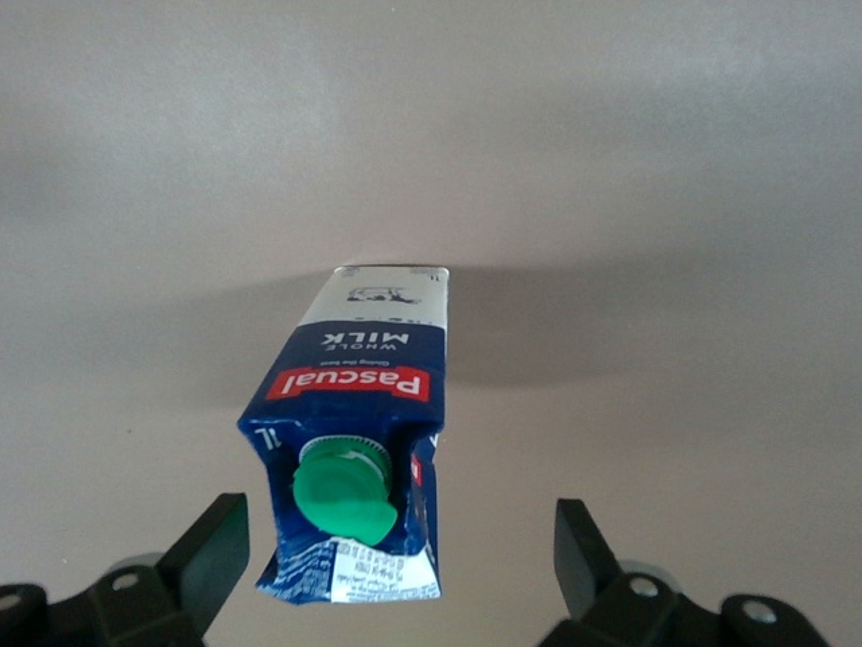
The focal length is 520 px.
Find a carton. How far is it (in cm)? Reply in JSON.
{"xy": [354, 405], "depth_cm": 16.9}
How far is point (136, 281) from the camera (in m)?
0.343
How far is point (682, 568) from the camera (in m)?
0.434
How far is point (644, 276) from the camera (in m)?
0.341
